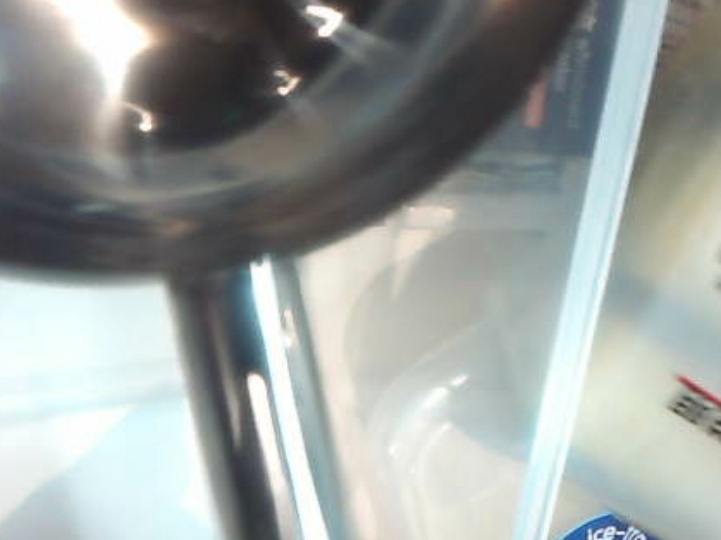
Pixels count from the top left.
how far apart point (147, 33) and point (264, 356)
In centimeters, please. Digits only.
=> 8.2
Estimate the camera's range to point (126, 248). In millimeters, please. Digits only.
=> 183
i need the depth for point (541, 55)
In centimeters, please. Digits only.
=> 16.8
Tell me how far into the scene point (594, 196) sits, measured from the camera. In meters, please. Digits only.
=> 0.113
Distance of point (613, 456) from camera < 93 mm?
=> no
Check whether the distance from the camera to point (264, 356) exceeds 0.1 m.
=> yes
